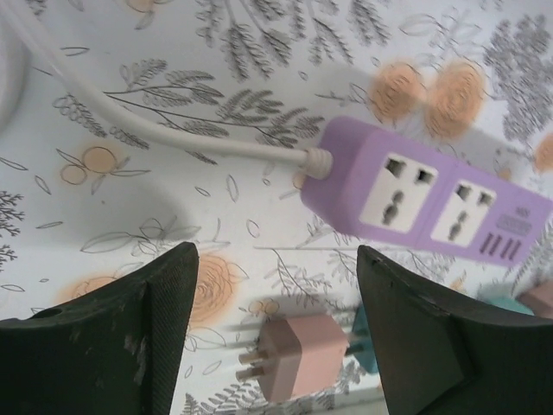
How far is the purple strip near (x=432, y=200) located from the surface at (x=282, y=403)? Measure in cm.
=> Approx. 17.2 cm
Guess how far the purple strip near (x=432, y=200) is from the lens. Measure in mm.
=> Approx. 165 mm
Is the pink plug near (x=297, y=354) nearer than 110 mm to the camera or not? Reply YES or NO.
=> NO
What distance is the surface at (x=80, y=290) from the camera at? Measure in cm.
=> Approx. 14.9 cm
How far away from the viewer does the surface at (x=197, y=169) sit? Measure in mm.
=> Approx. 147 mm
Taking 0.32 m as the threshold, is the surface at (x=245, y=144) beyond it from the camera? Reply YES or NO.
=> NO
